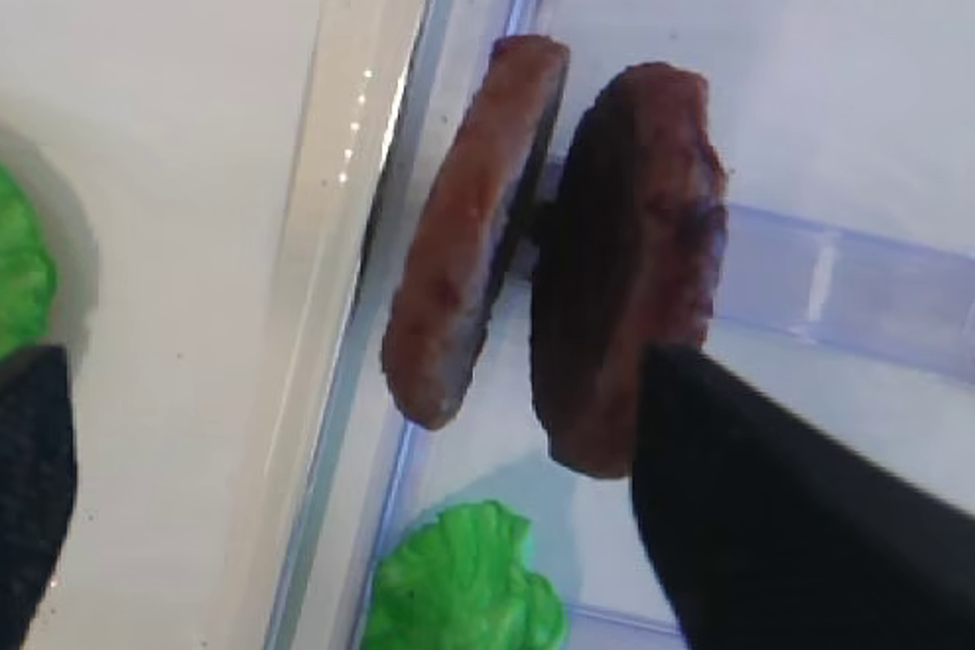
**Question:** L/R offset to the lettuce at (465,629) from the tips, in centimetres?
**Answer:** Right 3.0 cm

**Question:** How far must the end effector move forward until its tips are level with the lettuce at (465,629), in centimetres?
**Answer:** Around 9.1 cm

